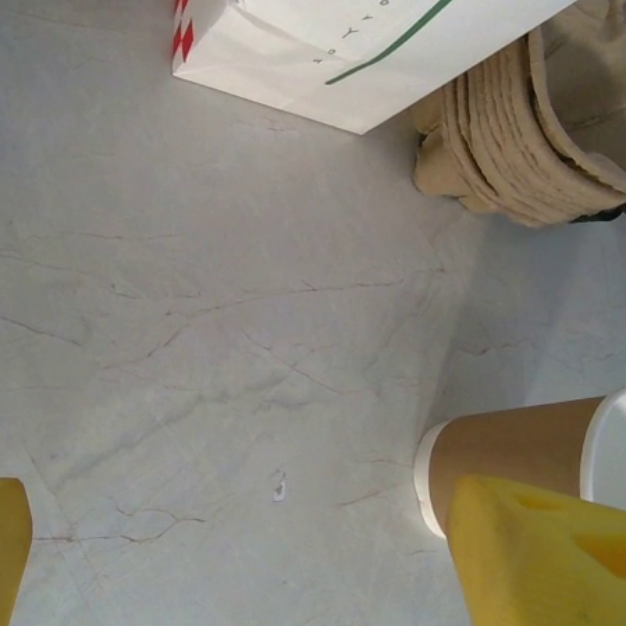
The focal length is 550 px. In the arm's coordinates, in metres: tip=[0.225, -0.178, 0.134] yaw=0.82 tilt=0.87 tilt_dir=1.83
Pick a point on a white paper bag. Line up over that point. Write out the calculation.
White paper bag: at (338, 46)
Going straight down, the gripper lands at: (55, 473)
Gap right in the picture ~ 0.082 m
Gap up in the picture ~ 0.161 m
Picture right, in the arm's axes = (cos(yaw), sin(yaw)) = (cos(0.82), sin(0.82)) = (0.682, 0.731)
Picture up, in the arm's axes = (-sin(yaw), cos(yaw)) = (-0.731, 0.682)
Move = gap right * picture right + gap up * picture up = 0.082 * (0.682, 0.731) + 0.161 * (-0.731, 0.682) = (-0.062, 0.170) m
New position = tip + move = (0.225, -0.178) + (-0.062, 0.170) = (0.163, -0.008) m
Distance to move = sqrt((-0.062)**2 + 0.170**2) = 0.181 m
Lined up before the move (within 0.02 m)? 0.181 >= 0.02, so no
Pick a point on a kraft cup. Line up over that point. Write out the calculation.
Kraft cup: at (622, 470)
Going straight down, the gripper lands at: (55, 473)
Gap right in the picture ~ 0.238 m
Gap up in the picture ~ -0.005 m
Picture right, in the arm's axes = (cos(yaw), sin(yaw)) = (cos(0.82), sin(0.82)) = (0.682, 0.731)
Picture up, in the arm's axes = (-sin(yaw), cos(yaw)) = (-0.731, 0.682)
Move = gap right * picture right + gap up * picture up = 0.238 * (0.682, 0.731) + (-0.005) * (-0.731, 0.682) = (0.166, 0.171) m
New position = tip + move = (0.225, -0.178) + (0.166, 0.171) = (0.391, -0.007) m
Distance to move = sqrt(0.166**2 + 0.171**2) = 0.238 m
Lined up before the move (within 0.02 m)? 0.238 >= 0.02, so no
